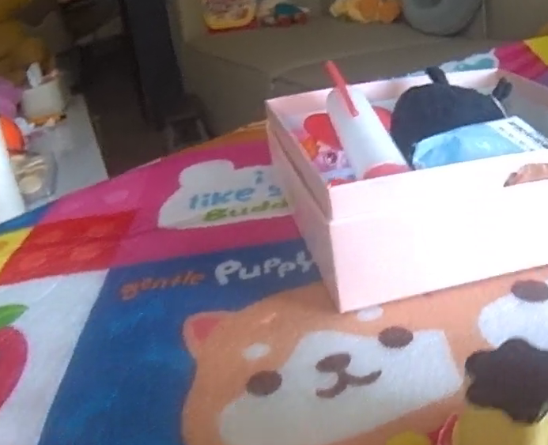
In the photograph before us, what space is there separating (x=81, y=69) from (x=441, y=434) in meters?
4.33

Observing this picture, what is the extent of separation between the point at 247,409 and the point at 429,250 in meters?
0.12

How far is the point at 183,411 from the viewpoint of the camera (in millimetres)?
252

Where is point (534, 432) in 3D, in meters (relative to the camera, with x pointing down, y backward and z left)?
(0.063, -0.162, -0.080)

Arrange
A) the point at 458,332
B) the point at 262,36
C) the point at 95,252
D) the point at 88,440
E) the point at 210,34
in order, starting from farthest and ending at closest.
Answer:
the point at 210,34 > the point at 262,36 > the point at 95,252 > the point at 458,332 > the point at 88,440

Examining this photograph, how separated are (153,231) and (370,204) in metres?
0.21

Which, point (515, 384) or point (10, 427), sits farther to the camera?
point (10, 427)

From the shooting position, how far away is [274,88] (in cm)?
146.3

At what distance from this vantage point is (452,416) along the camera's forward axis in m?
0.22

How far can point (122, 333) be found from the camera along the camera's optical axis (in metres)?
0.32

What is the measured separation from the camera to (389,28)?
1735mm

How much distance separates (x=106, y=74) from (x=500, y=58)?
3.78 m

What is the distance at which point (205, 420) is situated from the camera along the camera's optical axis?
0.24m

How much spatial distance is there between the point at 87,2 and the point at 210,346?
4.44 m

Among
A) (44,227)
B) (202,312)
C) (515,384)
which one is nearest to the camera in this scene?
(515,384)

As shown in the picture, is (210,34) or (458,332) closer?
(458,332)

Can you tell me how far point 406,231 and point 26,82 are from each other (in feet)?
5.16

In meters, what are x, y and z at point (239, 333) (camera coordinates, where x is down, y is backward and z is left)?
(0.056, -0.298, 0.018)

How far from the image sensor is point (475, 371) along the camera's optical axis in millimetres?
181

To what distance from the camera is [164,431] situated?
24.2cm

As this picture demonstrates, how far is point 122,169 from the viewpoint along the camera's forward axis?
7.357 feet

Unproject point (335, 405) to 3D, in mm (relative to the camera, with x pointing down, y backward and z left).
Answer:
(76, -239, -25)

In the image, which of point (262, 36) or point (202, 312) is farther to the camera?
point (262, 36)
